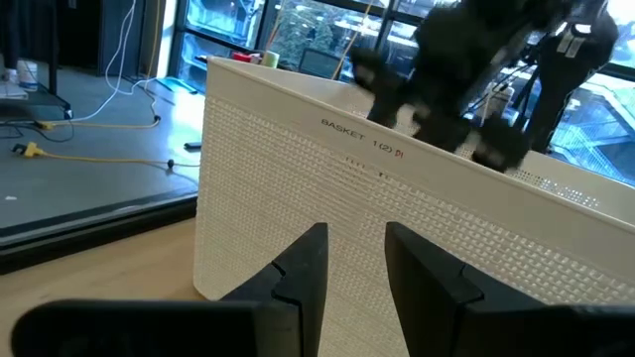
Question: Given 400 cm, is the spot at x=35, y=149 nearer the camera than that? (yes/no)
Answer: yes

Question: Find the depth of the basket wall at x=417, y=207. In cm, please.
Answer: 18.3 cm

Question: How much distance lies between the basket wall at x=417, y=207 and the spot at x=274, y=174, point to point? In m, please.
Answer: 0.100 m

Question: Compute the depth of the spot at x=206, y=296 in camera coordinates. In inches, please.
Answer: 12.0 in

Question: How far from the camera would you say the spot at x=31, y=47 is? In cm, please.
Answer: 292.6 cm

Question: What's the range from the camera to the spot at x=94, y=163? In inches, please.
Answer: 81.7 in

